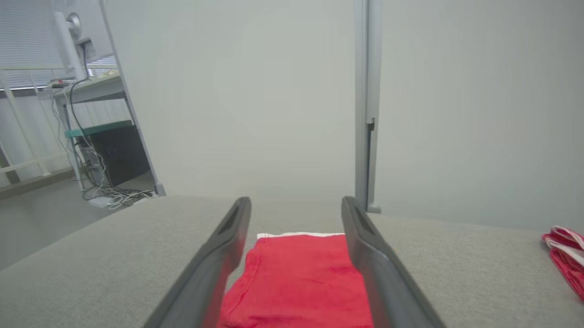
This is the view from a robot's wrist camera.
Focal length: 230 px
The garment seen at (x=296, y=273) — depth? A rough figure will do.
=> 9in
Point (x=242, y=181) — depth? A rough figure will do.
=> 35in
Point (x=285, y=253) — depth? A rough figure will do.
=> 10in
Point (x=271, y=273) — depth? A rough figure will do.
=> 9in
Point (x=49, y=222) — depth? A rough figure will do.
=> 55in
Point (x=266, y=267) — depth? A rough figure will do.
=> 10in
